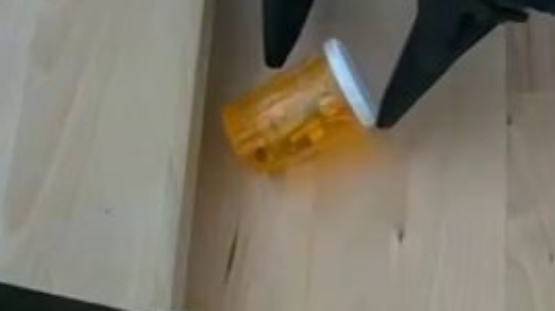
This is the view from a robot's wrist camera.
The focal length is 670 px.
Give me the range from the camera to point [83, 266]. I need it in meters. 0.320
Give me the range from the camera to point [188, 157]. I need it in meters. 0.327
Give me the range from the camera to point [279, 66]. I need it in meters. 0.350
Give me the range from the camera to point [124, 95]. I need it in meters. 0.350
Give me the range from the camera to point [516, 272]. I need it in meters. 0.293
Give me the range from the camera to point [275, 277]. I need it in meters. 0.332
